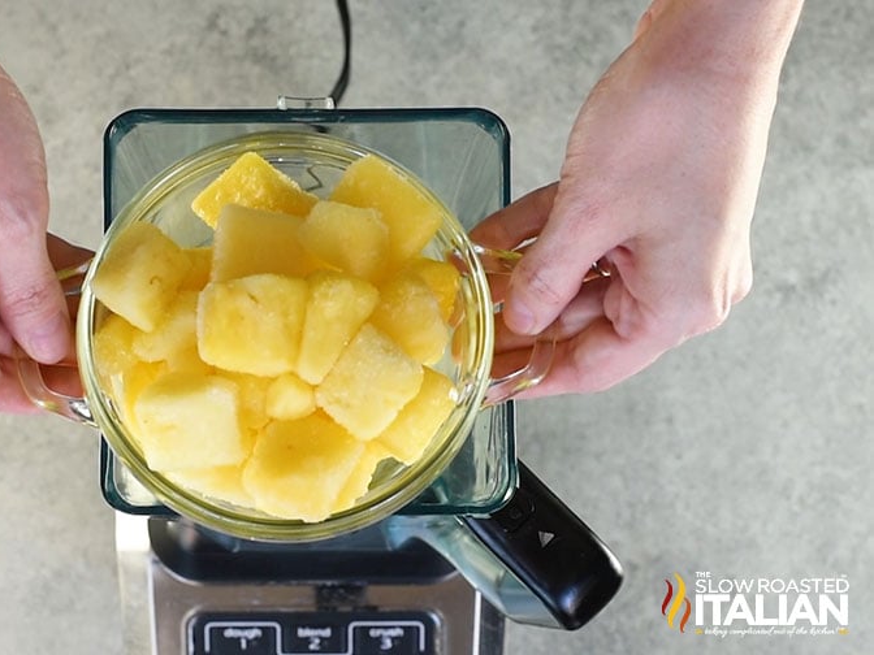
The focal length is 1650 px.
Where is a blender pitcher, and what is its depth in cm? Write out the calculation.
Location: (485, 464)
Edges: (247, 109), (540, 624)
Apparent span = √((540 − 247)² + (624 − 109)²) = 593 px
True span ≈ 24.4 cm
Depth = focal length × true span ÷ apparent span = 1650 × 24.4 ÷ 593 = 67.9 cm
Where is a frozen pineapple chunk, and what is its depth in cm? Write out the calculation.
Location: (252, 190)
Edges: (193, 199), (316, 198)
Apparent span = √((316 − 193)² + (199 − 198)²) = 123 px
True span ≈ 4.5 cm
Depth = focal length × true span ÷ apparent span = 1650 × 4.5 ÷ 123 = 60.4 cm
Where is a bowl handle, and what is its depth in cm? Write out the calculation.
Location: (37, 374)
Edges: (50, 411), (65, 268)
Apparent span = √((65 − 50)² + (411 − 268)²) = 144 px
True span ≈ 5.6 cm
Depth = focal length × true span ÷ apparent span = 1650 × 5.6 ÷ 144 = 64.2 cm
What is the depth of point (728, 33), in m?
0.615
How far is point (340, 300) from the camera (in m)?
0.559
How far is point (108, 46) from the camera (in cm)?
82.2
